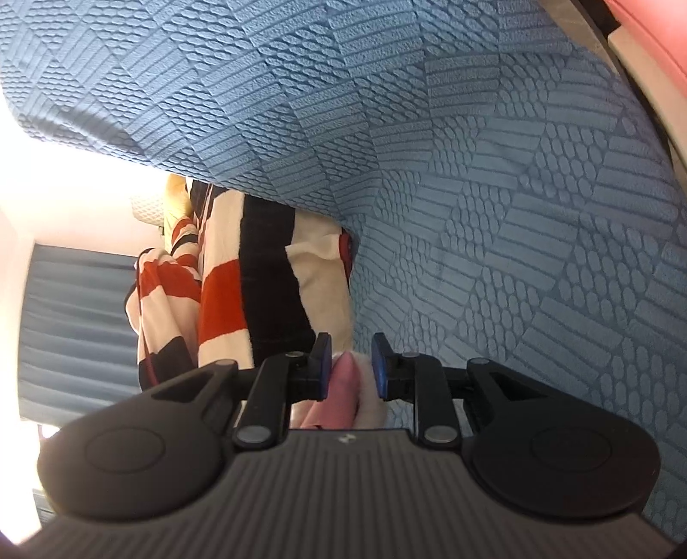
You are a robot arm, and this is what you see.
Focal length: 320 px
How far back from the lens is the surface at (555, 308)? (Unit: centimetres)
16.6 cm.
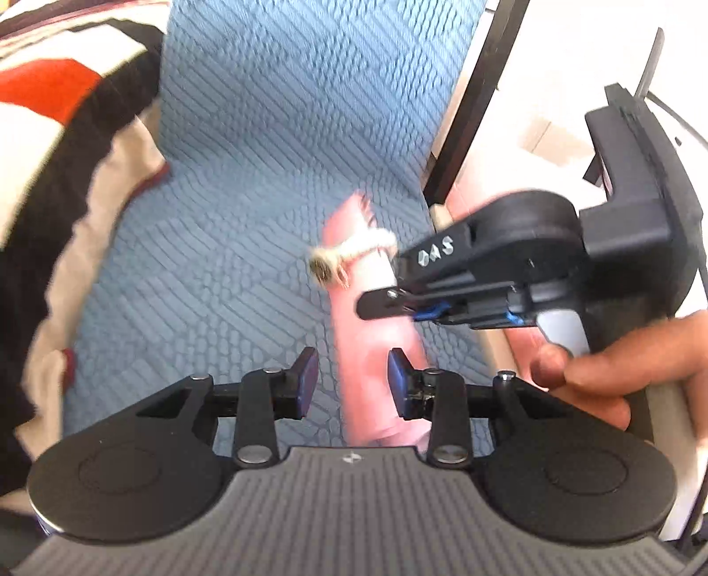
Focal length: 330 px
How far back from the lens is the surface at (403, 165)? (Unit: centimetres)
43.8 cm.
